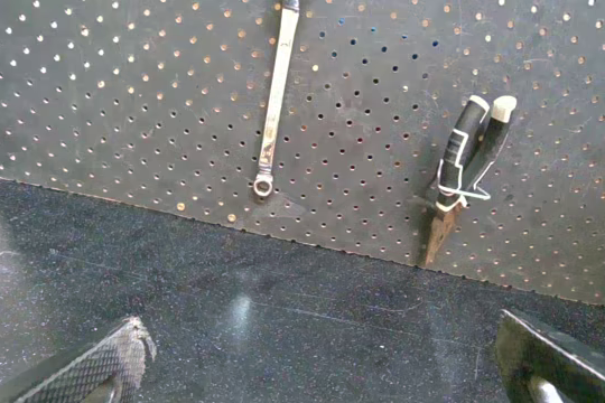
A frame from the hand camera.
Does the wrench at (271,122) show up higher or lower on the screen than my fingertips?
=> higher
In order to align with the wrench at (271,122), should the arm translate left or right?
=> left
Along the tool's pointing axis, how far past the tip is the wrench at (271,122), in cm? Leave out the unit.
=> 24.0
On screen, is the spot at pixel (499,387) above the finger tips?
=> no
